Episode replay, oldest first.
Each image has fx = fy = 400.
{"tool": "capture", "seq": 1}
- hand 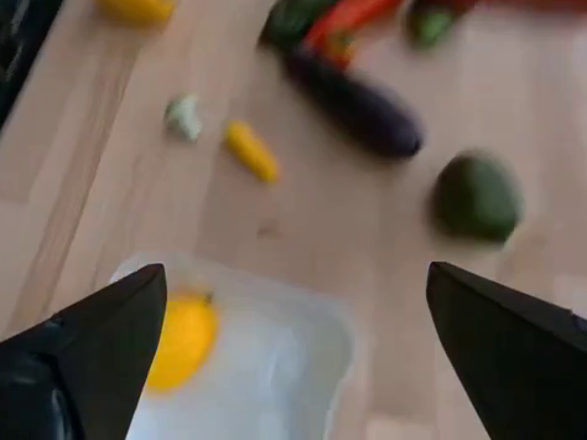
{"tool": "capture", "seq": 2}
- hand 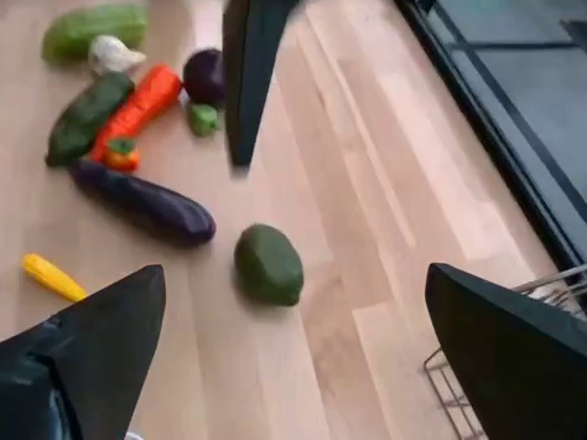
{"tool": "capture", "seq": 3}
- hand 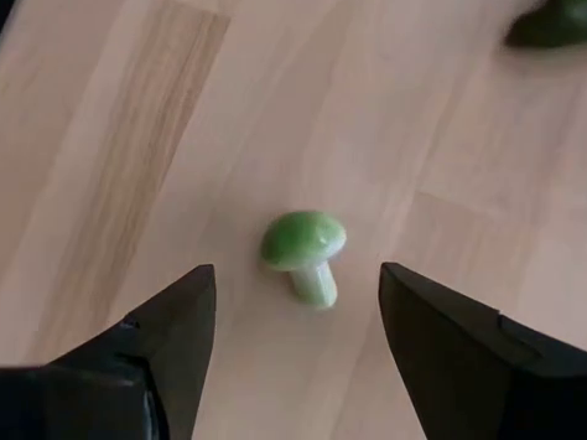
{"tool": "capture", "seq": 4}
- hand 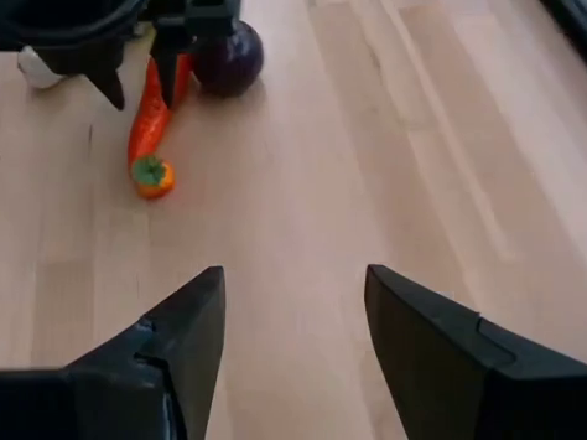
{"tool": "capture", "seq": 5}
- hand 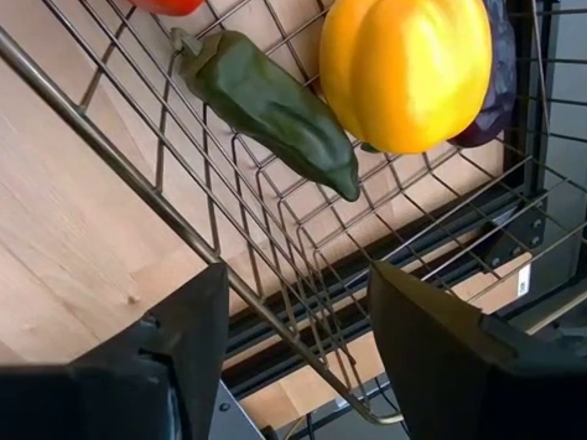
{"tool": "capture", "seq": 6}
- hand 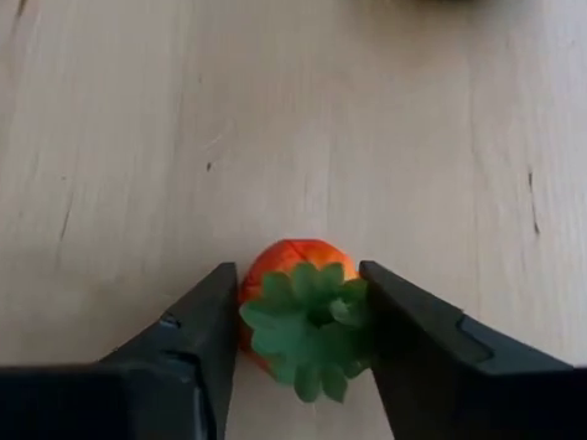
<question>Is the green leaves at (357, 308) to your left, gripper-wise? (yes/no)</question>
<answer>No</answer>
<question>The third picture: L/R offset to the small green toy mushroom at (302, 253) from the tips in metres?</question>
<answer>Right by 0.006 metres</answer>
